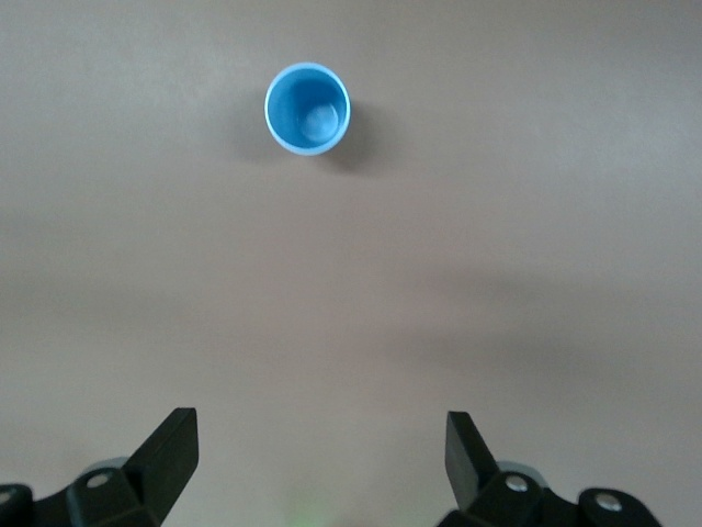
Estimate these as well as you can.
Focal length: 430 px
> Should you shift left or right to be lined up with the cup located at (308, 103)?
Left.
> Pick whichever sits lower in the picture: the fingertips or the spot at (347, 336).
The fingertips.
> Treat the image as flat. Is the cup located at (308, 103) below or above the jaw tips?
Above.
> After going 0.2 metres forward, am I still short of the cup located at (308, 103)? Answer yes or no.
Yes.
